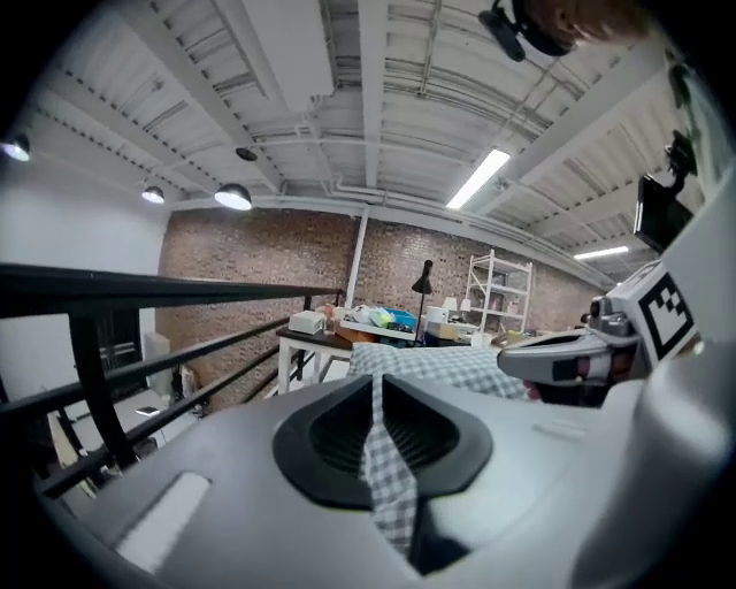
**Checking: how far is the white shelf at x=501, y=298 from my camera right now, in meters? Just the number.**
3.081

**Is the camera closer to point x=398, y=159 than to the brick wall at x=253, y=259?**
Yes.

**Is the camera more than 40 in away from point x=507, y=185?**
Yes.

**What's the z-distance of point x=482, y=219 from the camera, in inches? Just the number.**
102.6

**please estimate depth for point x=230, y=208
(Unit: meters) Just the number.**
3.117

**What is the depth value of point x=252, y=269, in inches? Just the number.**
121.1

